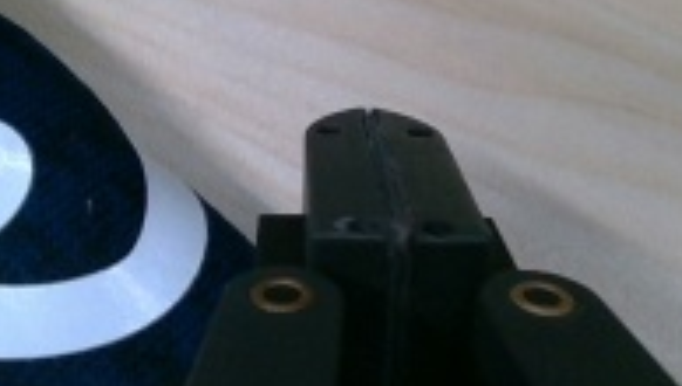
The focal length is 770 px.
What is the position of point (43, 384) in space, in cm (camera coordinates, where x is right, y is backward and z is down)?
(-3.7, -9.6, 2.4)

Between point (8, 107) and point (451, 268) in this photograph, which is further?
point (8, 107)

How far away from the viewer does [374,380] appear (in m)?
0.080

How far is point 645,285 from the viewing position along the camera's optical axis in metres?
0.127

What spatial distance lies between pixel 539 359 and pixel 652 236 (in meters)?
0.073

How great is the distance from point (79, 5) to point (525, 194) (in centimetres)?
9.6

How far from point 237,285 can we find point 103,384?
0.116 ft

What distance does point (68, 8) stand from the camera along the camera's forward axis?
153 mm

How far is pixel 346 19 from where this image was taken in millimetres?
147

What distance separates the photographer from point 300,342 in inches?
2.59

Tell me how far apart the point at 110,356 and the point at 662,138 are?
0.097m

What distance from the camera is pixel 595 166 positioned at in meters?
0.134

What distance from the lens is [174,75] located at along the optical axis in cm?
14.6

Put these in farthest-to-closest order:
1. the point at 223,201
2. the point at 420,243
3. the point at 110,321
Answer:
the point at 223,201 > the point at 110,321 > the point at 420,243

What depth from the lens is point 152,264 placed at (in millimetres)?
103

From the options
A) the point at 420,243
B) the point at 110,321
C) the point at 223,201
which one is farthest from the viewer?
the point at 223,201

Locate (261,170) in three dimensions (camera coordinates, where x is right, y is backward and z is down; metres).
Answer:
(-0.015, -0.138, -0.004)

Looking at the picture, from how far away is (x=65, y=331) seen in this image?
0.322 ft

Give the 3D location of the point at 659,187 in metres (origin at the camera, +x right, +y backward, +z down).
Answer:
(0.053, -0.131, -0.001)

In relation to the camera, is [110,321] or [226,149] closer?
[110,321]

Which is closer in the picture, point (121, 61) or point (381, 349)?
point (381, 349)

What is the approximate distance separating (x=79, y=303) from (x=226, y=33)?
0.068 metres
